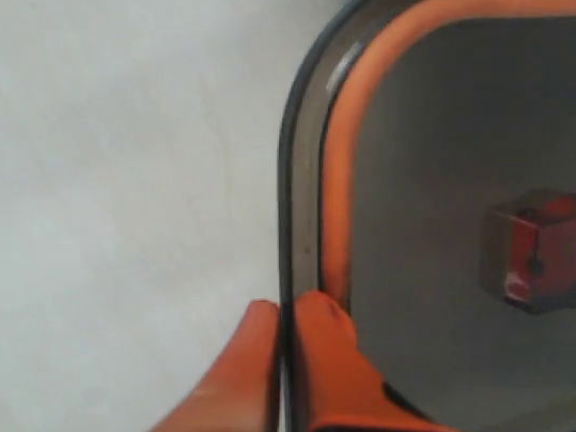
the surface at (201, 400) depth estimate: 0.08 meters
the surface at (69, 142) depth estimate: 0.16 meters
the surface at (55, 201) depth estimate: 0.17 meters
the surface at (152, 292) depth estimate: 0.18 meters
the surface at (356, 89) depth estimate: 0.10 meters
the surface at (269, 246) depth estimate: 0.18 meters
the surface at (221, 89) z distance from camera: 0.17 meters
